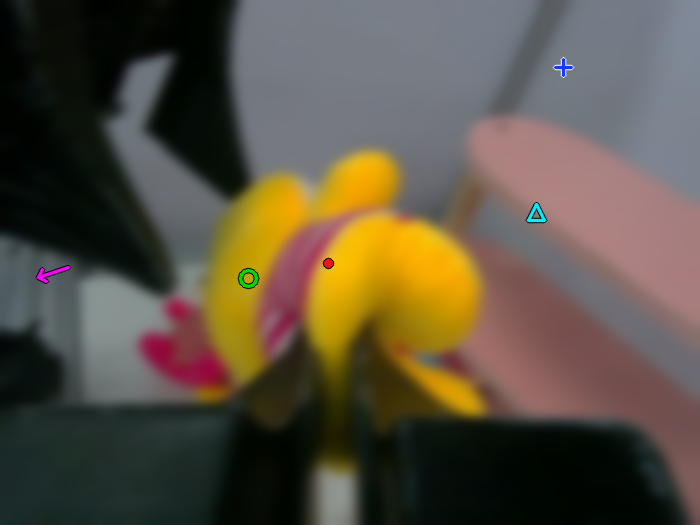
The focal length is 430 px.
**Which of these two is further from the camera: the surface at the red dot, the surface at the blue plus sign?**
It would be the surface at the blue plus sign.

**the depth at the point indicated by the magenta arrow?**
About 59.7 cm from the camera.

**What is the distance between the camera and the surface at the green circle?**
The surface at the green circle sits about 18.2 cm away.

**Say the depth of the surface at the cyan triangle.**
The depth is 32.2 cm.

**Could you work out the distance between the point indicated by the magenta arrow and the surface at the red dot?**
Roughly 64.8 cm.

